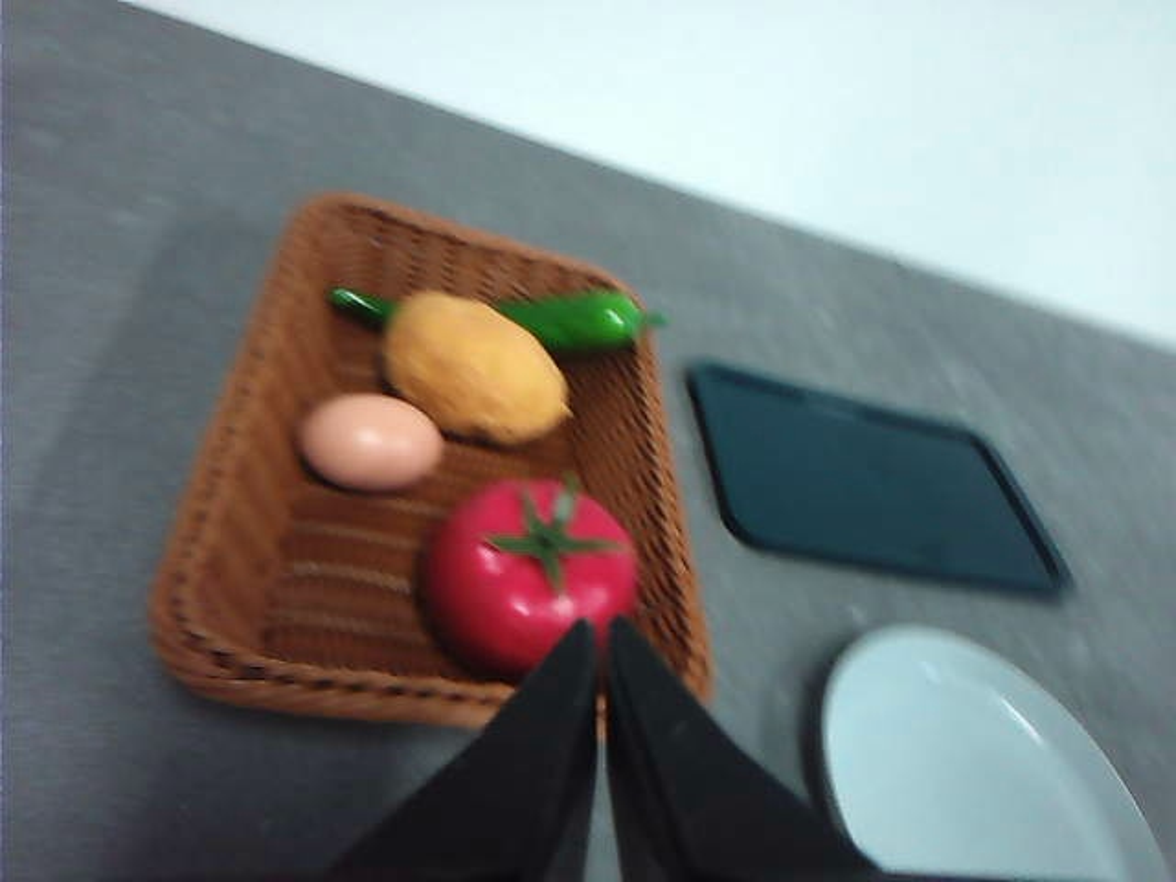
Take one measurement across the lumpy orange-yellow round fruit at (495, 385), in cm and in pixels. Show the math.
True size ≈ 9.4 cm
Edges: (391, 321), (557, 424)
Apparent size = √((557 - 391)² + (424 - 321)²) = 195 px
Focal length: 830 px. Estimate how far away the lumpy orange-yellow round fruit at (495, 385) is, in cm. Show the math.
Depth = focal length × true size / apparent size = 830 × 9.4 / 195 = 40.0 cm
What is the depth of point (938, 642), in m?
0.459
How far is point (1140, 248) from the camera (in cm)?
90.8
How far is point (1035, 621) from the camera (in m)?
0.535
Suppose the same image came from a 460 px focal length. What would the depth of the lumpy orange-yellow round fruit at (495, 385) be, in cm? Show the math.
Depth = focal length × true size / apparent size = 460 × 9.4 / 195 = 22.2 cm
